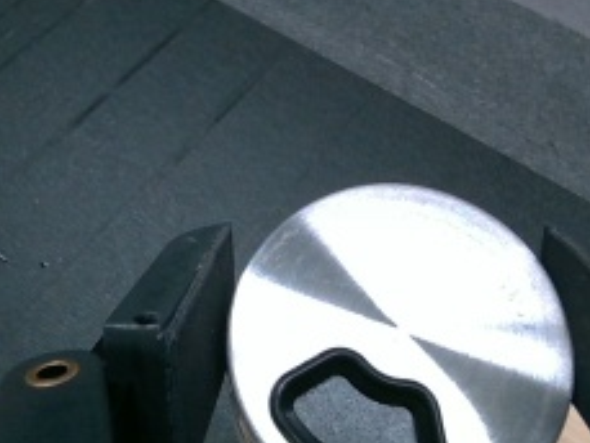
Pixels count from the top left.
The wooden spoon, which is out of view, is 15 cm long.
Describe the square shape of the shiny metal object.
It's round, not square.
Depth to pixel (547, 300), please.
8.7 cm
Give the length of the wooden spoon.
The wooden spoon is 15 cm long.
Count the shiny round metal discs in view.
There is one shiny round metal disc.
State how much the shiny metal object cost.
The photo doesn't show what it cost, so I can't tell.
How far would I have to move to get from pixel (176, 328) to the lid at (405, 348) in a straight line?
3.5 cm
